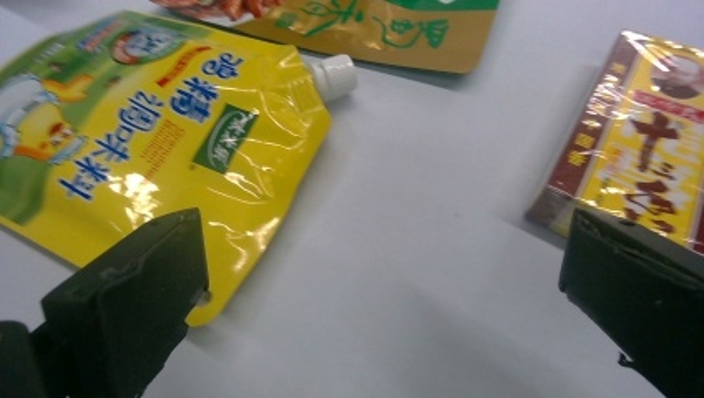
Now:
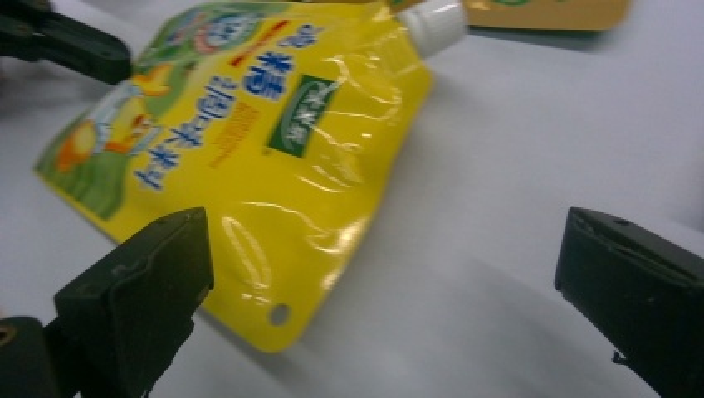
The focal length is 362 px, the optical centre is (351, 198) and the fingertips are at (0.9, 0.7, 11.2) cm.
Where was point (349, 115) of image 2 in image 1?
[266, 143]
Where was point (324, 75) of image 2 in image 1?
[245, 107]
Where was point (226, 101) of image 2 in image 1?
[151, 116]
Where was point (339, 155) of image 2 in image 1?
[256, 174]
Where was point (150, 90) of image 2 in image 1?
[66, 97]
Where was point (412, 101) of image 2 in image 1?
[317, 135]
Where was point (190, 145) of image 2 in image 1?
[118, 158]
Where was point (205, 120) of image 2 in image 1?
[128, 131]
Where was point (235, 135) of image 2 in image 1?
[161, 150]
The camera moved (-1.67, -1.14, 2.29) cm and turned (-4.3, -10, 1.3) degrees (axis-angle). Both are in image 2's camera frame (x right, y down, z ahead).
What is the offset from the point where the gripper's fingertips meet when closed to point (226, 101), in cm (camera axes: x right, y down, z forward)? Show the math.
Match in image 1: (151, 116)
Lens distortion: too large to triangulate
Estimated depth ~ 15.8 cm
Right of the camera = (x - centre x) * depth / focal length = (226 - 351) * 15.8 / 362 = -5.5 cm
Down from the camera = (y - centre y) * depth / focal length = (101 - 198) * 15.8 / 362 = -4.2 cm
Offset = (right, down, depth) - fingertips = (-5.5, -4.2, 15.8) - (0.9, 0.7, 11.2) = (-6.4, -4.9, 4.6) cm
Between the fingers? no
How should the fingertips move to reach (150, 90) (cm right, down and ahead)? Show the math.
Match in image 1: (66, 97)
Lens distortion: small
Without the rotation = (66, 97) rotated by (4.3, 10, -1.3) degrees = (150, 85)
Parallax in y = 85 - 90 = -5 px, too small to triangulate
Estimated depth ~ 17.1 cm
Right of the camera = (x - centre x) * depth / focal length = (150 - 351) * 17.1 / 362 = -9.5 cm
Down from the camera = (y - centre y) * depth / focal length = (90 - 198) * 17.1 / 362 = -5.1 cm
Offset = (right, down, depth) - fingertips = (-9.5, -5.1, 17.1) - (0.9, 0.7, 11.2) = (-10.4, -5.8, 5.9) cm
Between the fingers? no
